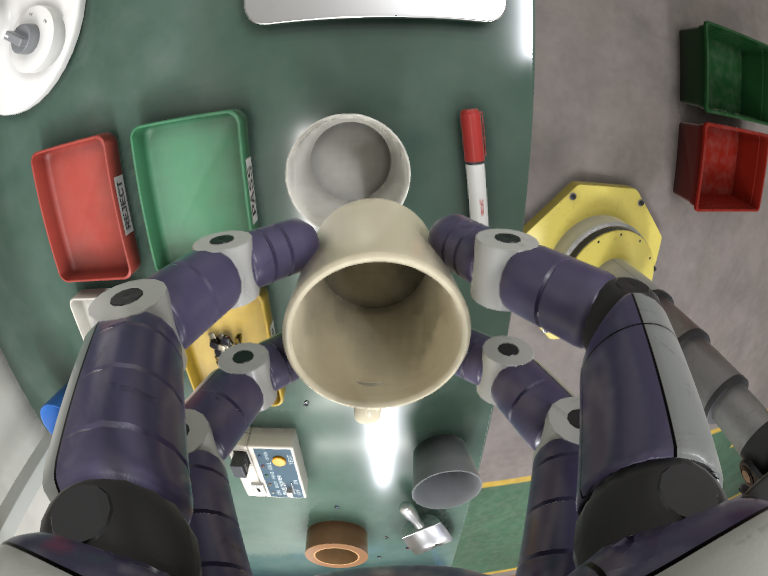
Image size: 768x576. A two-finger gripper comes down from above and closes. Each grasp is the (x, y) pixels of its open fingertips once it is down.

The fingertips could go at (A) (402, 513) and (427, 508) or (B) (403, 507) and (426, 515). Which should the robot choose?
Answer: A

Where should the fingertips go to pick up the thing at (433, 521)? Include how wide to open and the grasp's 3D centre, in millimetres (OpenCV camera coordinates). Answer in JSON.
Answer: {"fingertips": [[400, 515], [429, 505]], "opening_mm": 53, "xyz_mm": [51, 366, 585]}

